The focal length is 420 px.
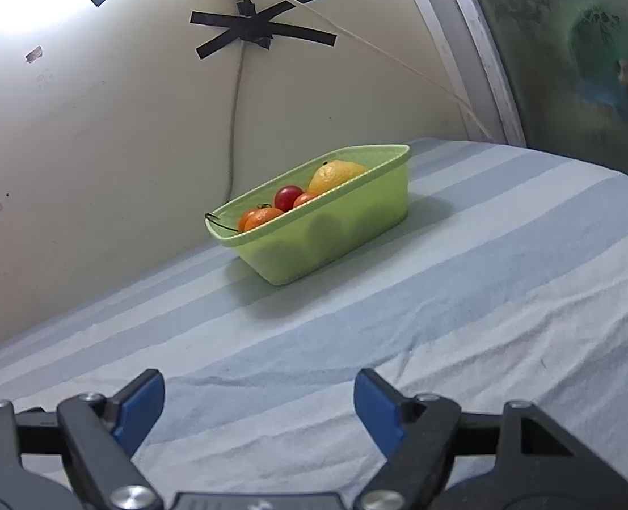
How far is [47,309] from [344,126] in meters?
0.56

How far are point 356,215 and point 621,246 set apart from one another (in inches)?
7.41

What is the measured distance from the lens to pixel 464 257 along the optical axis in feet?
0.83

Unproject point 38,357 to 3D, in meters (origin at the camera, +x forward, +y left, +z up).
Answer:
(0.424, 0.328, -0.121)

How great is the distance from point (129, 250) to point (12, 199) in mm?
215

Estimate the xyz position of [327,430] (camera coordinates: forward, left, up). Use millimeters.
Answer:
(179, -7, -78)

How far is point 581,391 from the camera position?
0.14 metres

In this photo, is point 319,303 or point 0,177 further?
point 0,177

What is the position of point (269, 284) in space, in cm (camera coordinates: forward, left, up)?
(33.8, 3.6, -2.3)

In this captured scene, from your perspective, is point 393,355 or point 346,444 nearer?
point 346,444

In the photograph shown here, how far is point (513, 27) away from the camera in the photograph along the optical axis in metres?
0.46

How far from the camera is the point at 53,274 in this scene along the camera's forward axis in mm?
589

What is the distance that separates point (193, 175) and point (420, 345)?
0.47 m

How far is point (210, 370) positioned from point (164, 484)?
0.283 ft

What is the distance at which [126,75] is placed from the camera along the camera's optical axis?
20.49 inches

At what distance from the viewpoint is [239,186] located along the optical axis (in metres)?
0.60

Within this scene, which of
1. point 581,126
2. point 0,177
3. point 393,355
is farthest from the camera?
point 0,177

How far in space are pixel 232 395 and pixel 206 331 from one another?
8.9 centimetres

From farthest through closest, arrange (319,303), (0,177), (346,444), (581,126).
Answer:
(0,177) > (581,126) > (319,303) > (346,444)

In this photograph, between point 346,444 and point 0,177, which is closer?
point 346,444

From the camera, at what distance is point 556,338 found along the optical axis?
0.17 metres

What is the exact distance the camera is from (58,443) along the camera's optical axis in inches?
2.87

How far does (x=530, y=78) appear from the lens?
0.48m
